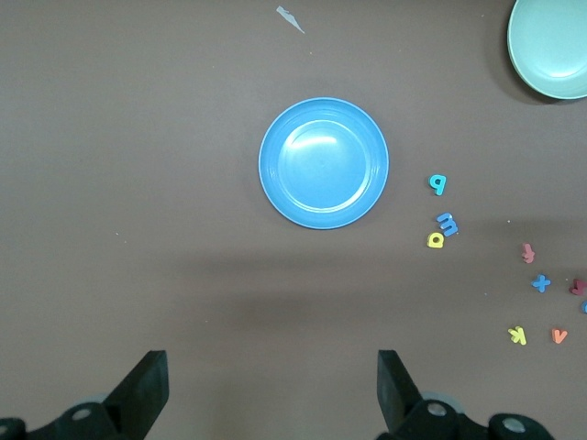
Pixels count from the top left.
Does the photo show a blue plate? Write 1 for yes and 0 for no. 1
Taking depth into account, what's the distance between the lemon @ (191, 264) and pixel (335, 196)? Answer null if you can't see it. null
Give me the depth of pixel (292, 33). 21.0 inches
